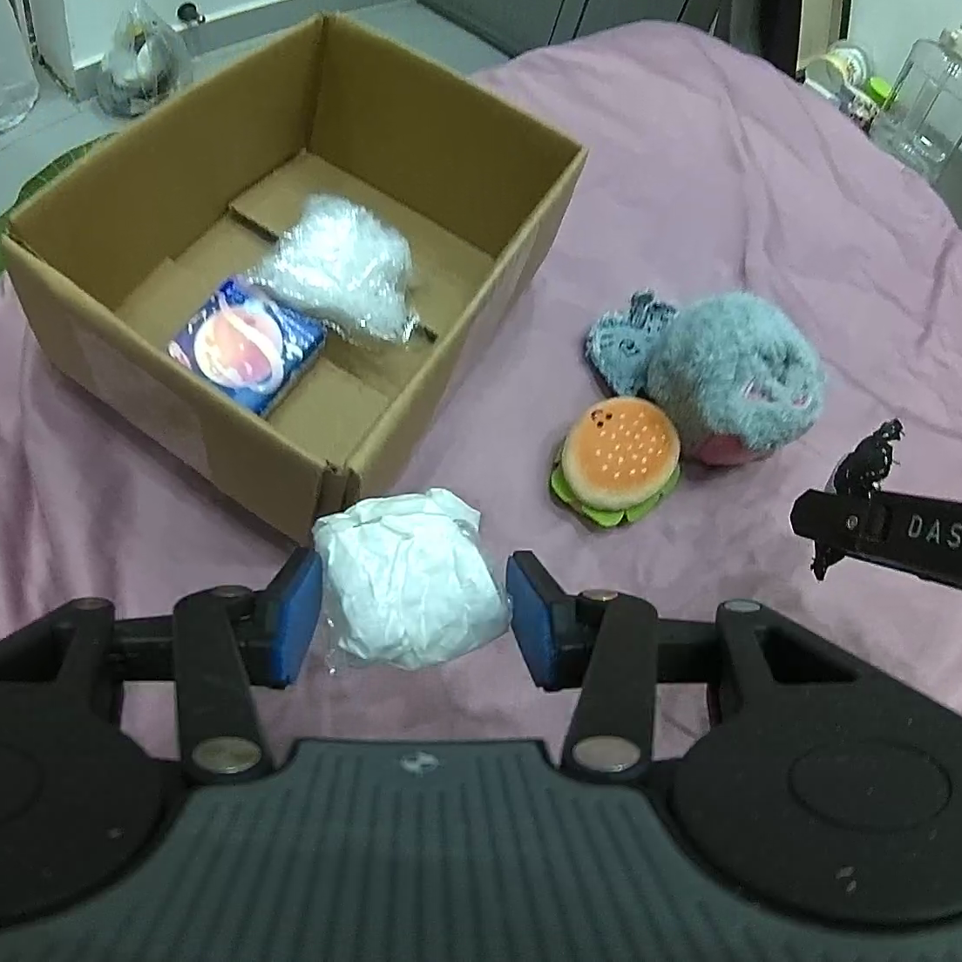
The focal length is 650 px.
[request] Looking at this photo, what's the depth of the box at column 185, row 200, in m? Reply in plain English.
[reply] The depth of the box at column 185, row 200 is 0.278 m.
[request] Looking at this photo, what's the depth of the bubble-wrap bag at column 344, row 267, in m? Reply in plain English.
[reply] The depth of the bubble-wrap bag at column 344, row 267 is 0.268 m.
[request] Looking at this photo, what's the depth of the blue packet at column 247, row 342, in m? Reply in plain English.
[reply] The depth of the blue packet at column 247, row 342 is 0.258 m.
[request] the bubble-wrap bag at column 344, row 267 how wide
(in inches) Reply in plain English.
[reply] To fit around the bubble-wrap bag at column 344, row 267, the fingers should spread 2.5 in.
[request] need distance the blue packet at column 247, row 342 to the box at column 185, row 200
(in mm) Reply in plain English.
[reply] The estimated distance from the box at column 185, row 200 to the blue packet at column 247, row 342 is 83 mm.
